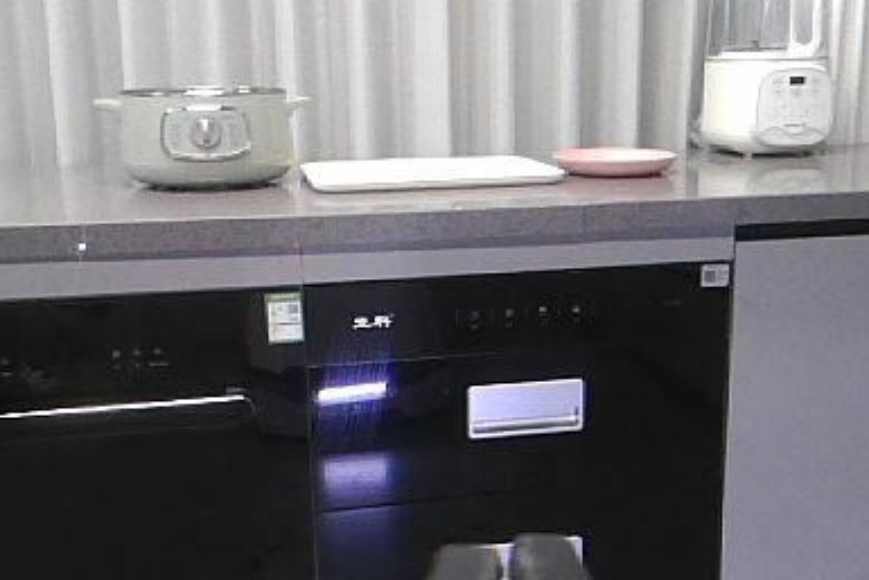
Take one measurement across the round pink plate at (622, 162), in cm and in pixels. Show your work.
Real span ~ 18.1 cm
Edges: (556, 162), (673, 162)
Span in the image = 673 - 556 = 117 px
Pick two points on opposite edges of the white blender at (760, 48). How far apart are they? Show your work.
Real span ~ 22.1 cm
Edges: (707, 48), (827, 48)
Span in the image = 827 - 707 = 120 px
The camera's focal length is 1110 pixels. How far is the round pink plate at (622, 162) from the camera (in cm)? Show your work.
Distance = focal length * real span / span in the image = 1110 * 18.1 / 117 = 171.7 cm
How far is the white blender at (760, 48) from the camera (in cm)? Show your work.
Distance = focal length * real span / span in the image = 1110 * 22.1 / 120 = 204.4 cm
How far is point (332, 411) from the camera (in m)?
1.460
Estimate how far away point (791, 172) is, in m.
1.748
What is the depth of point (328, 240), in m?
1.393
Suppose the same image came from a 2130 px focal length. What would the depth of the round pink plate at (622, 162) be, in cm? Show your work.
Distance = focal length * real span / span in the image = 2130 * 18.1 / 117 = 329.5 cm
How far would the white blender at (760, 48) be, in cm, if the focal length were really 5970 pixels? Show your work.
Distance = focal length * real span / span in the image = 5970 * 22.1 / 120 = 1099.5 cm
